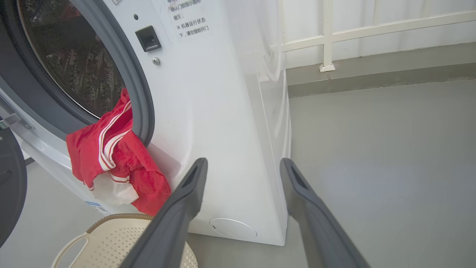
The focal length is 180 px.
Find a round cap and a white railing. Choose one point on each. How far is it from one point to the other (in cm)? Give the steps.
Round cap: pixel (233, 227), depth ~ 35.8 cm
White railing: pixel (327, 37), depth ~ 72.7 cm
Offset across the image ~ 68.3 cm
Depth offset = 72.7 - 35.8 = 36.9 cm
Total distance = sqrt(offset across the image**2 + depth offset**2) = sqrt(68.3**2 + 36.9**2) = 77.6 cm
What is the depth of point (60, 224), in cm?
62.1
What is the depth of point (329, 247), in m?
0.058
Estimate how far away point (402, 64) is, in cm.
69.7
